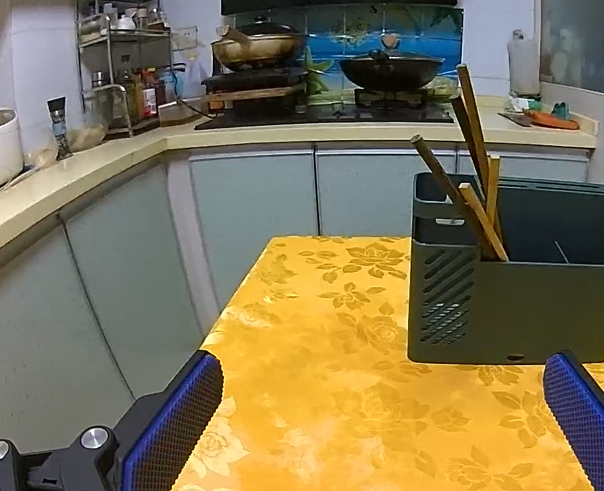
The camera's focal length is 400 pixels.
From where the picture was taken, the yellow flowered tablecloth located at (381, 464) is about 26.4 cm away.
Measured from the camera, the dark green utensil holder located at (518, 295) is 29.8 cm away.
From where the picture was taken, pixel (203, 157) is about 108.7 cm away.
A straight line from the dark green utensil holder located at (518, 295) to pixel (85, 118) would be 140.6 cm long.
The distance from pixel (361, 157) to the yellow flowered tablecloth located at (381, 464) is 83.7 cm.
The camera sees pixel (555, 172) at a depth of 90.0 cm.
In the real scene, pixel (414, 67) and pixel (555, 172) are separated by 49.8 cm, point to point.
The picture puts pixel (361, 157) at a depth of 99.9 cm.
